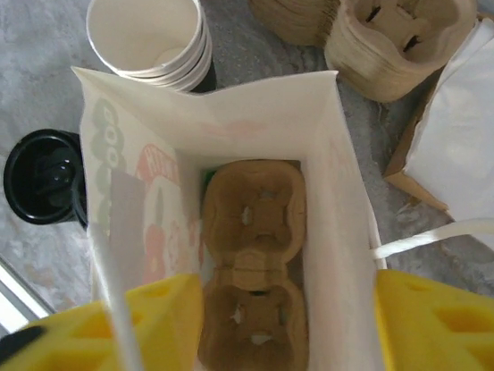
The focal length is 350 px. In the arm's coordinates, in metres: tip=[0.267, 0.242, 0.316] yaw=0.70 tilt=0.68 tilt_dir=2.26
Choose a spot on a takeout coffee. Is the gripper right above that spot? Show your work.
Takeout coffee: at (42, 176)
Going straight down, the gripper lands at: (284, 254)
Error right in the image ≈ -0.237 m
Error up in the image ≈ 0.078 m
Image right, in the arm's axes = (cos(yaw), sin(yaw)) = (cos(0.70), sin(0.70)) = (0.765, 0.644)
Image up, in the arm's axes = (-sin(yaw), cos(yaw)) = (-0.644, 0.765)
Move = error right · image right + error up · image up = -0.237 · (0.765, 0.644) + 0.078 · (-0.644, 0.765) = (-0.232, -0.093) m
New position = tip + move = (0.267, 0.242) + (-0.232, -0.093) = (0.035, 0.149) m
Length of the move = √((-0.232)² + (-0.093)²) = 0.250 m
Lined up (within 0.02 m)? 0.250 ≥ 0.02, so no
